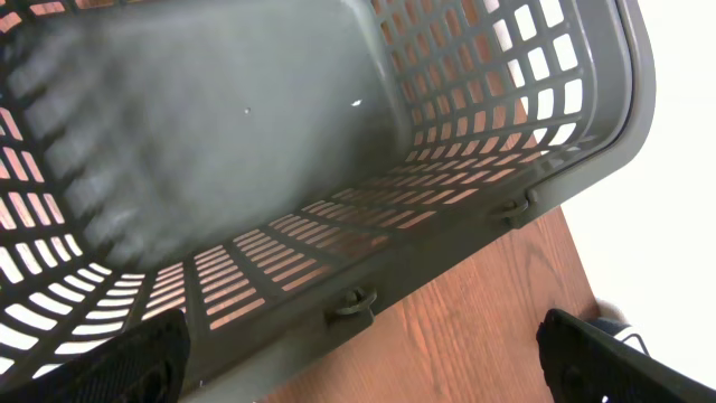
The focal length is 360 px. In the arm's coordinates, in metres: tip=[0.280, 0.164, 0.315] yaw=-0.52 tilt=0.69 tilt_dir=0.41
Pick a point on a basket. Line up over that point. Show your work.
Basket: pixel (470, 123)
Where the gripper would land: (286, 290)
Gap right in the picture: about 0.222 m
Gap up in the picture: about 0.139 m
Picture right, in the arm's axes = (cos(yaw), sin(yaw)) = (cos(-0.52), sin(-0.52)) = (0.868, -0.497)
Picture up, in the arm's axes = (-sin(yaw), cos(yaw)) = (0.497, 0.868)
Move = gap right * picture right + gap up * picture up = 0.222 * (0.868, -0.497) + 0.139 * (0.497, 0.868) = (0.262, 0.010) m
Goal = tip + move = (0.280, 0.164) + (0.262, 0.010) = (0.542, 0.174) m
Length of the move = sqrt(0.262^2 + 0.010^2) = 0.262 m
Lined up before moving (within 0.02 m)? 0.262 >= 0.02, so no
